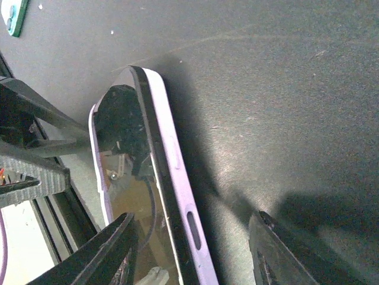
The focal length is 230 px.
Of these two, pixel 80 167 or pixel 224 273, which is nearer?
pixel 224 273

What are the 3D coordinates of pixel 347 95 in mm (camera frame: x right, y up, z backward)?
(59, 17, -83)

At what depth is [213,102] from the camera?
0.120 metres

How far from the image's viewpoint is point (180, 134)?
0.134 m

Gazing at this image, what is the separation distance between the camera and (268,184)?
0.102m

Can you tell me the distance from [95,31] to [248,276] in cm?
20.5

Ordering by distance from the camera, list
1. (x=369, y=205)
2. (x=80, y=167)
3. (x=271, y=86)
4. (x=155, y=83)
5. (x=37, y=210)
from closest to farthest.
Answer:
1. (x=369, y=205)
2. (x=271, y=86)
3. (x=155, y=83)
4. (x=80, y=167)
5. (x=37, y=210)

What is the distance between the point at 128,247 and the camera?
0.082 meters

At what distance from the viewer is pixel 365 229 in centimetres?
8.1

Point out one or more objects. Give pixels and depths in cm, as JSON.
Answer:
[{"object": "case wall", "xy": [178, 178], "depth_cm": 11.8}]

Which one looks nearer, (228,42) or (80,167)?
(228,42)

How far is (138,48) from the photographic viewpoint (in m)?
0.156

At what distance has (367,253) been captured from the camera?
0.081 metres

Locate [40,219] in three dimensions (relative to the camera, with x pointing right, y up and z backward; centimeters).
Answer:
(-17.1, -8.9, -26.8)

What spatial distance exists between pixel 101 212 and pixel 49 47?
19.1cm

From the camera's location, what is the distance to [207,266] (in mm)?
112

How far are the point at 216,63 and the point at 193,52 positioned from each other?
0.057ft

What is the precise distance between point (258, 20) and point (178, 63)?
49 mm
